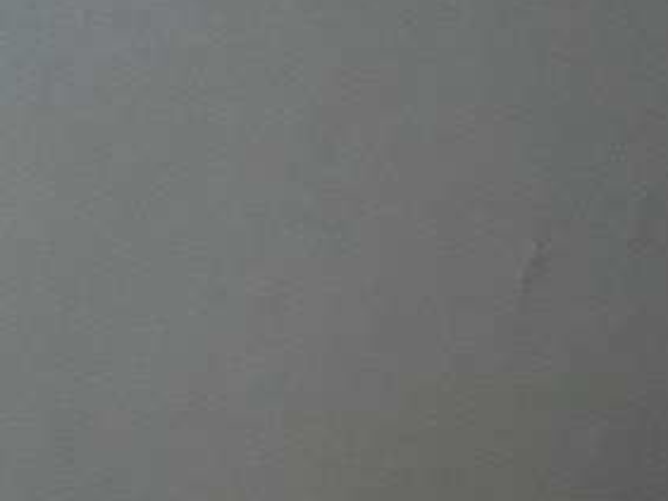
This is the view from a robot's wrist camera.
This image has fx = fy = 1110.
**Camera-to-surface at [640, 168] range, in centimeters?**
approximately 18.7 centimeters

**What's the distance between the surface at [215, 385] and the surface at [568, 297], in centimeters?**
approximately 6.0 centimeters

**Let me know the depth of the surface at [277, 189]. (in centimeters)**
approximately 18.9 centimeters

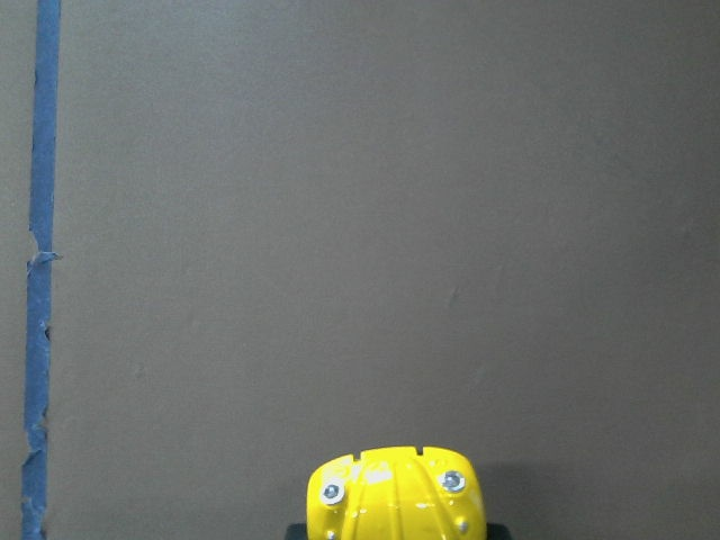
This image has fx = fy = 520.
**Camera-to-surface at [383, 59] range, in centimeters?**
approximately 21.3 centimeters

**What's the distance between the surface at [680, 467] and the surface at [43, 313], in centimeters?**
approximately 25.1 centimeters

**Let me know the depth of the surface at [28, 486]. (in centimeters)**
approximately 20.3 centimeters

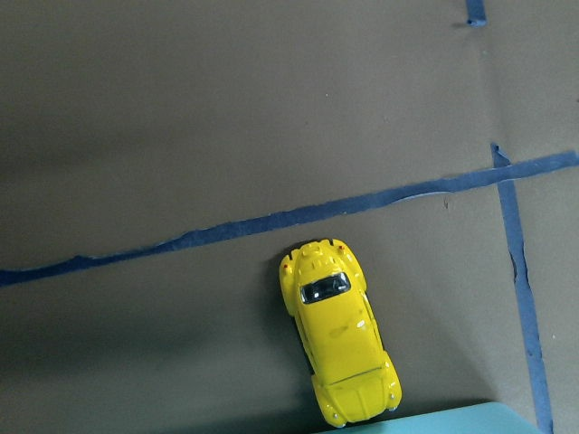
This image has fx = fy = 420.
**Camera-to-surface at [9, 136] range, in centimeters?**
approximately 23.7 centimeters

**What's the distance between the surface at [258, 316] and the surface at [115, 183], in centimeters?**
approximately 11.4 centimeters

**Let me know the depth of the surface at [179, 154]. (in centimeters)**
approximately 24.1 centimeters

